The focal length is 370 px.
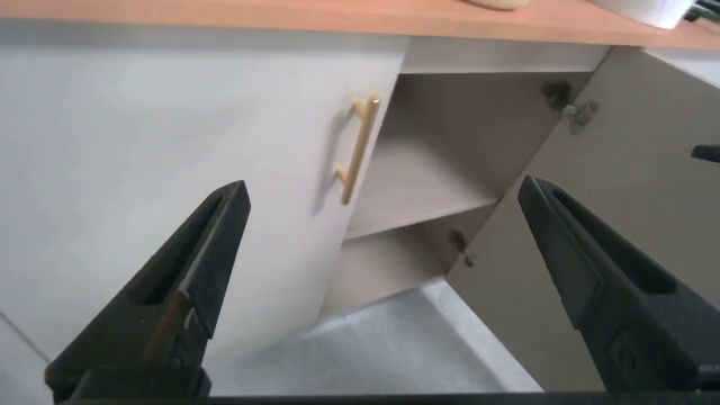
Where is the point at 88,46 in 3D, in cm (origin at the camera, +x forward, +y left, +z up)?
(21.9, 16.3, 9.8)

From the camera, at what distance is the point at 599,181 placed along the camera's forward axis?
22.77 inches

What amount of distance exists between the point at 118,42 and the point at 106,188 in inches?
5.01

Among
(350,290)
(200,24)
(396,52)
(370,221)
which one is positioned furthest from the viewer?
(350,290)

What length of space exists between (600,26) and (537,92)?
20.3 cm

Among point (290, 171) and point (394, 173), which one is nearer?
point (290, 171)

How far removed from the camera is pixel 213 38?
0.25 meters

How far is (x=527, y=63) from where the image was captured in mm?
448

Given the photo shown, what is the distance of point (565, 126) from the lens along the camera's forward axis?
595 mm

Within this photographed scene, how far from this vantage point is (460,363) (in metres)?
0.89

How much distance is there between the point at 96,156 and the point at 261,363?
2.015 ft

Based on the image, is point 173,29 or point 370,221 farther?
point 370,221

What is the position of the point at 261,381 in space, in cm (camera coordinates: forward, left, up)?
(74.7, 19.7, -35.7)

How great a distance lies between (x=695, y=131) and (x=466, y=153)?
39.1 cm

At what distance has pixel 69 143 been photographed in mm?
257

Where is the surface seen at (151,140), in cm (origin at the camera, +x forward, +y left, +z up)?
(28.5, 16.2, 5.3)

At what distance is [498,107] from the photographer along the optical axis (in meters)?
0.70

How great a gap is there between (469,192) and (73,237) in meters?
0.64

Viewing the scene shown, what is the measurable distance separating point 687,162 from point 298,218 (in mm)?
521

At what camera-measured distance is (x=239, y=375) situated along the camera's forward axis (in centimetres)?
74.0

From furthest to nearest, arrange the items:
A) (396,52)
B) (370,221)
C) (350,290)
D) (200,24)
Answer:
1. (350,290)
2. (370,221)
3. (396,52)
4. (200,24)

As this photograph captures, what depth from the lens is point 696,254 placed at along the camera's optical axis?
506mm

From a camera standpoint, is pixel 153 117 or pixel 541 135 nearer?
pixel 153 117
